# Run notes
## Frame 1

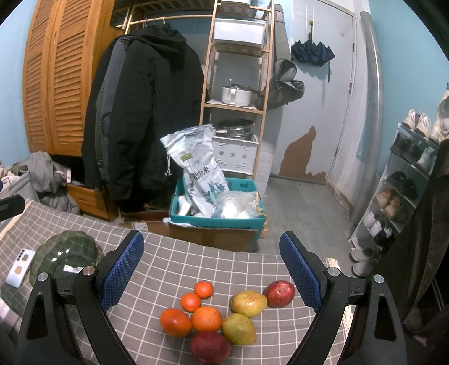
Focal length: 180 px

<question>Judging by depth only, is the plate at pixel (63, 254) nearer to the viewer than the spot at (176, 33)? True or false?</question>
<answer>true</answer>
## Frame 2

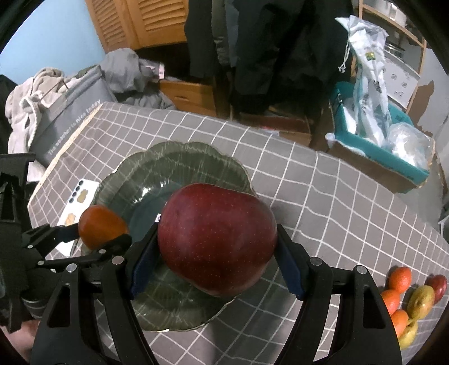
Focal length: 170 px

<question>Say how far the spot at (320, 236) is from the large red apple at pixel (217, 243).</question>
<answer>about 15.8 cm</answer>
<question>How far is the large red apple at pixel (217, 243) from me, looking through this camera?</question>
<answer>about 7.7 cm</answer>
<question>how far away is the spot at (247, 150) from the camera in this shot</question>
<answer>about 25.4 cm</answer>
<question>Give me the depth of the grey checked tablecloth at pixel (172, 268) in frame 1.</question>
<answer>about 40.8 cm</answer>
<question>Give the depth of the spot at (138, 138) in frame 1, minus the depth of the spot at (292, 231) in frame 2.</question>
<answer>43.4 cm</answer>
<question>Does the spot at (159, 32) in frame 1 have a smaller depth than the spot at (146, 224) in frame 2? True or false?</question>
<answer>false</answer>
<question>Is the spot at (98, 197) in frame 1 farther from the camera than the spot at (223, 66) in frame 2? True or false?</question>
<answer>true</answer>
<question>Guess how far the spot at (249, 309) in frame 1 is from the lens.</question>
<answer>about 29.8 cm</answer>
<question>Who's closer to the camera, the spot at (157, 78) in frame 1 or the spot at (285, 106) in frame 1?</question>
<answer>the spot at (157, 78) in frame 1</answer>
